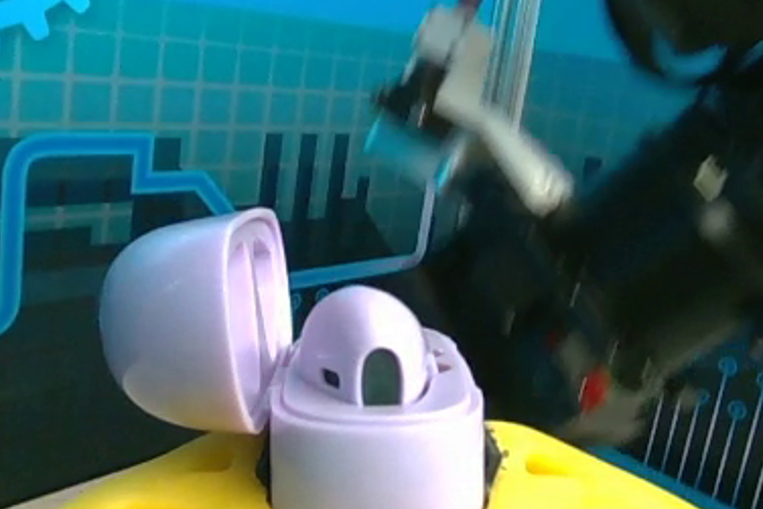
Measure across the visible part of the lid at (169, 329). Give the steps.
Real span ≈ 1.9 cm
Edge pixels: (102, 337), (290, 316)
Span in the image = √((290 - 102)² + (337 - 316)²) = 189 px
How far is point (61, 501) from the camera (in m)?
0.62
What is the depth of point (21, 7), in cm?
54.1
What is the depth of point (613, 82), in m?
0.84
